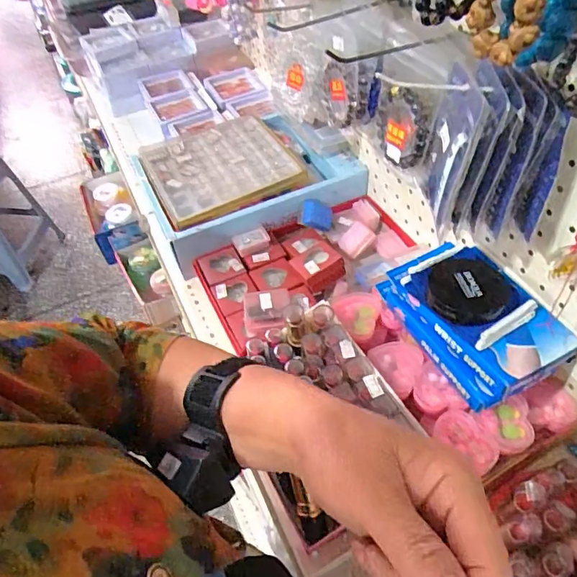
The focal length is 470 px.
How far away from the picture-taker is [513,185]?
1.223ft

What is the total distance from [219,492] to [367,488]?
12.2 centimetres

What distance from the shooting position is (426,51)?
0.39 meters

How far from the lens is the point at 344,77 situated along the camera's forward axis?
48.6 centimetres

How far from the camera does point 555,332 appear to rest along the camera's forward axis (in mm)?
424

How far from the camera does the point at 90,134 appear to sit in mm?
1243

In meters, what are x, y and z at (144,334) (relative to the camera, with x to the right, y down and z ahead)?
(-0.110, 0.036, 0.364)

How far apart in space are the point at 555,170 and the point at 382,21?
202 mm

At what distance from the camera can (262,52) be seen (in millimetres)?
797

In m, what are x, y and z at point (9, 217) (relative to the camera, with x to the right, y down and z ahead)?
(-1.081, -0.275, 1.840)

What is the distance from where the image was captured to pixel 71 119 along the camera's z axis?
2.58 meters

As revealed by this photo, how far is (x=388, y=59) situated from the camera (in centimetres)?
39.1

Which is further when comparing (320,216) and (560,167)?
(320,216)

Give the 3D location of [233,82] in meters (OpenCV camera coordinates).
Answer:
(-0.098, -0.365, 0.841)

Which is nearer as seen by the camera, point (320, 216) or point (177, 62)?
point (320, 216)

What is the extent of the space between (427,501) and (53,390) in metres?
0.21

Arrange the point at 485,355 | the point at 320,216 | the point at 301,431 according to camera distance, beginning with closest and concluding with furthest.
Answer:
the point at 301,431 → the point at 485,355 → the point at 320,216

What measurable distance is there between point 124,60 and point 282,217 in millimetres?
528

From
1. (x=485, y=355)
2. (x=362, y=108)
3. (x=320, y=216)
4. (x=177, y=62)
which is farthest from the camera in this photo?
(x=177, y=62)

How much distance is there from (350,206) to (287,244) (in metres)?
0.11

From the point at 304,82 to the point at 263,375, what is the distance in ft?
1.28

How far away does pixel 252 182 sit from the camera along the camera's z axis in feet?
2.01

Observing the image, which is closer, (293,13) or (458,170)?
(458,170)
